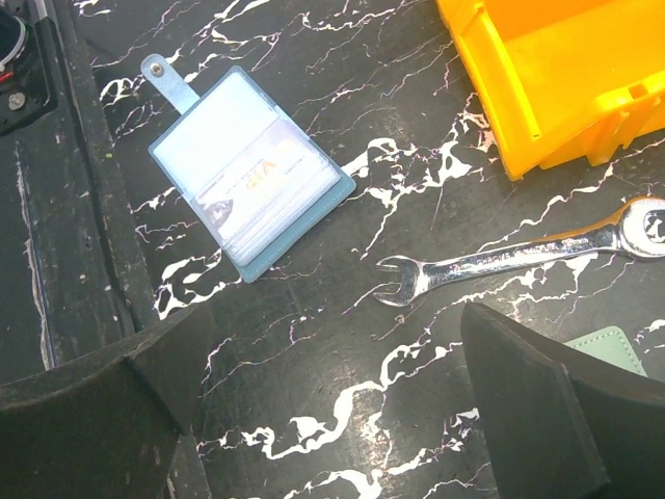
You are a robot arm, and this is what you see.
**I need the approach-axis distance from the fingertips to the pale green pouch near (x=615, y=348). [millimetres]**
24 mm ahead.

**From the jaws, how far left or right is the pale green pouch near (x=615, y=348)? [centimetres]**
For the pale green pouch near (x=615, y=348): 14.7 cm to the right.

